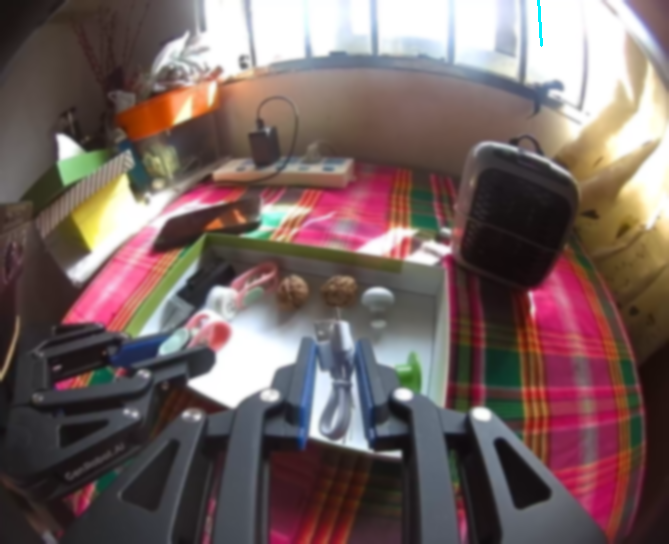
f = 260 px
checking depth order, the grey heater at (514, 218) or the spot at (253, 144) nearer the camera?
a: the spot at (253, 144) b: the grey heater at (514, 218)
b
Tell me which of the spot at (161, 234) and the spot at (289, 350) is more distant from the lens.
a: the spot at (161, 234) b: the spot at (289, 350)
a
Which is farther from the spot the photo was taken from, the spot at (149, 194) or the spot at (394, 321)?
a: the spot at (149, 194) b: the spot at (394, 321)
a
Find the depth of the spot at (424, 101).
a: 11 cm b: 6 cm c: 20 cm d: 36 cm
d
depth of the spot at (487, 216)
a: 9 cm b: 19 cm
b
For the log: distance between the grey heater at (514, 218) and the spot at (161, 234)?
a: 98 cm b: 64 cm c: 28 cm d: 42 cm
d
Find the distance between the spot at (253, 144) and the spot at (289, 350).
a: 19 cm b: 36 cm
b
